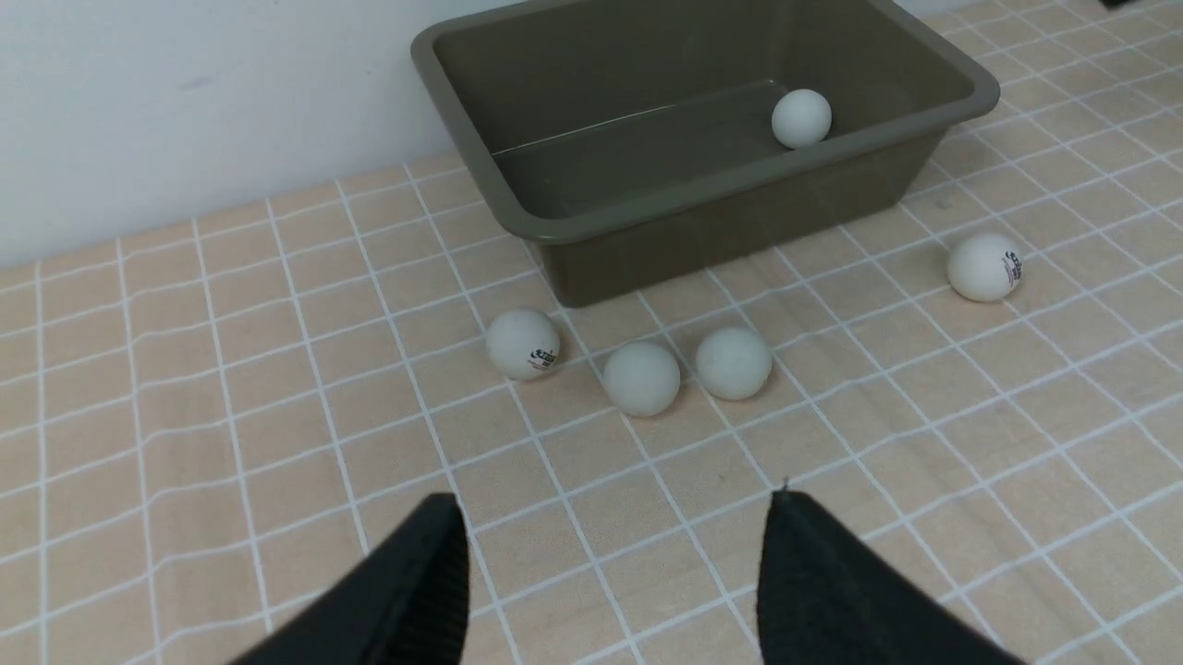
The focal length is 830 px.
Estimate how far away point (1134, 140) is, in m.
0.599
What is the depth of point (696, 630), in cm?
37.0
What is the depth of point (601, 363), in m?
0.473
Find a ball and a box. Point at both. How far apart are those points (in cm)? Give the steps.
Ball: at (733, 358), depth ≈ 42.7 cm
Box: at (605, 98), depth ≈ 61.0 cm
Difference across the image ≈ 19.7 cm
Depth difference = 61.0 - 42.7 = 18.3 cm
Straight-line distance = √(difference across the image² + depth difference²) = √(19.7² + 18.3²) = 26.9 cm
